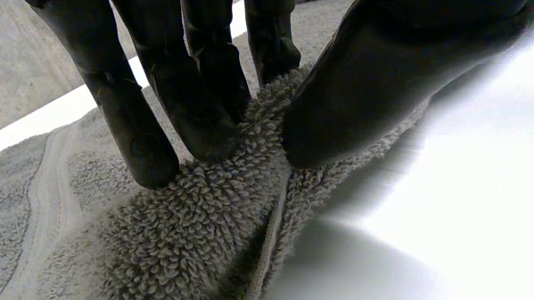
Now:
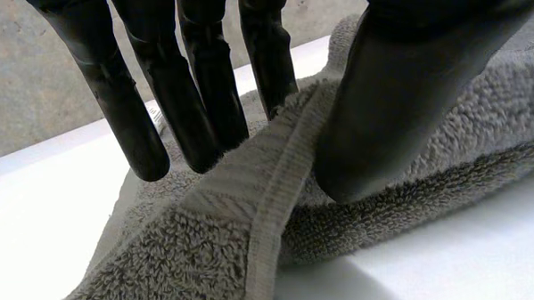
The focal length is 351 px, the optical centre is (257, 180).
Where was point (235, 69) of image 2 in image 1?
hidden
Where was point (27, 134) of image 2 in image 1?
out of view
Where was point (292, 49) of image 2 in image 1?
hidden
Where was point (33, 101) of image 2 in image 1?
out of view
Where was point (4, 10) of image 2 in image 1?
out of view
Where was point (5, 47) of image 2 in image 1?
out of view
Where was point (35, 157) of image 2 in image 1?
out of view
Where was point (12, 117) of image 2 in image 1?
out of view
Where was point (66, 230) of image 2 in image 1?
out of view
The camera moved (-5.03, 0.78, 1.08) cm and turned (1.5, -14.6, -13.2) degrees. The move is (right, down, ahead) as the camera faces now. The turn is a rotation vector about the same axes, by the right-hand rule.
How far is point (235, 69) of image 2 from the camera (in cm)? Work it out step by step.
In image 1: hidden, so can't triangulate
Depth ≈ 67.4 cm
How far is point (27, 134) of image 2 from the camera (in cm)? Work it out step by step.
In image 1: out of view, so can't triangulate
Depth ≈ 56.3 cm
